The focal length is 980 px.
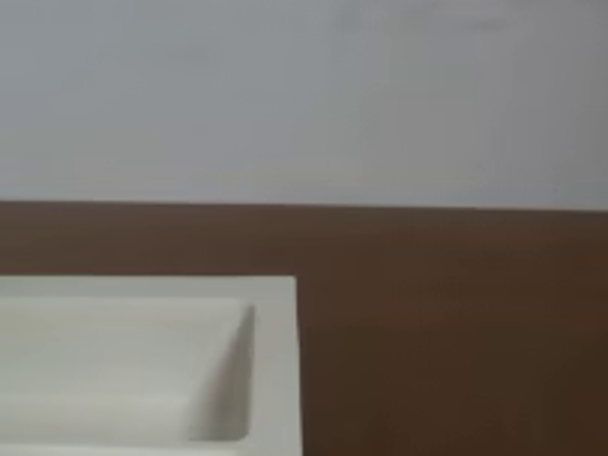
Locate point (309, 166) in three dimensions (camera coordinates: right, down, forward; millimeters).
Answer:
(2, -37, 619)

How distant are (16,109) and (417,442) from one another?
345mm

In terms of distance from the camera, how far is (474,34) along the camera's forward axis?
58.7 cm

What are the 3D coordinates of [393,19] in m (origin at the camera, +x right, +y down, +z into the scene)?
(0.049, -0.119, 0.584)

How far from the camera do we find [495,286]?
1.762 feet

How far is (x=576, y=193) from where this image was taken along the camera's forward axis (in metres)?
0.626

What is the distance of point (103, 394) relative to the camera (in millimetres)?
416

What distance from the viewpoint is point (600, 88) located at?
59.9 cm

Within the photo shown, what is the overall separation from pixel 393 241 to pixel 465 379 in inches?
5.87

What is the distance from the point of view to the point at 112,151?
61.7 centimetres

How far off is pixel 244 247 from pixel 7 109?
0.585 feet

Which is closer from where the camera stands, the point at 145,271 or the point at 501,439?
the point at 501,439

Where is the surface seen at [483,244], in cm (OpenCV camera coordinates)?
(10.2, 1.1, 58.5)

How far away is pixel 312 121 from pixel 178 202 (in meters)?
0.101

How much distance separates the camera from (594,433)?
41.7 cm

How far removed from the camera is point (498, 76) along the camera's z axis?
0.596 metres

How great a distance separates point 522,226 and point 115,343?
0.295m

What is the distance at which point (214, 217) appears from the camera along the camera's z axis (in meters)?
0.609

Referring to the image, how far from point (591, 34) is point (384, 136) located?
0.128 metres
